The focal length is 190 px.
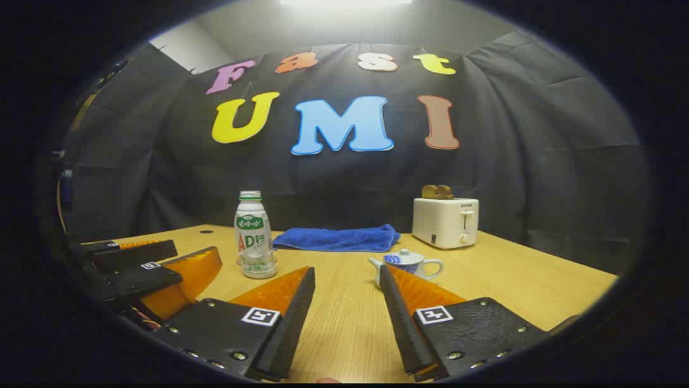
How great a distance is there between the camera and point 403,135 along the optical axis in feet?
2.159

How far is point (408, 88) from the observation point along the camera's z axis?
0.655m

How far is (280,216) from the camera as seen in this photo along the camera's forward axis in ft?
2.258

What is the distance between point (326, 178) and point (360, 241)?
27.9cm

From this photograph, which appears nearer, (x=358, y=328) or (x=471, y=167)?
(x=358, y=328)

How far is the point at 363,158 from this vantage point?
66.7 centimetres

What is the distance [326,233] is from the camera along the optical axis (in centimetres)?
55.0

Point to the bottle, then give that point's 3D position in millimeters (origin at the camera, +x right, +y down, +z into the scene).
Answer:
(253, 231), at (-142, 65, 270)

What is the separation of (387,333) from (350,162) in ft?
1.978

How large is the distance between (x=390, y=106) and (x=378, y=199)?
0.425 meters

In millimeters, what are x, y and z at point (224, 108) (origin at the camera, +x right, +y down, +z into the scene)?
(-546, -473, 656)

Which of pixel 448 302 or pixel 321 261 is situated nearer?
pixel 448 302

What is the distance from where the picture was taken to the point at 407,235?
2.113 ft

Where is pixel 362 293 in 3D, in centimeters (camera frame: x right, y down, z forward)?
(3.0, 17.2, 25.4)

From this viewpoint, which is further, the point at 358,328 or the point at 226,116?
the point at 226,116

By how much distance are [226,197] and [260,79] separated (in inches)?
27.06

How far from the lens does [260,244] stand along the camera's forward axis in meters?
0.277

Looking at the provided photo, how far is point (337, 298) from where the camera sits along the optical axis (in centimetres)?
23.7

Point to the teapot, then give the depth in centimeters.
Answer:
(411,261), 25.7 centimeters
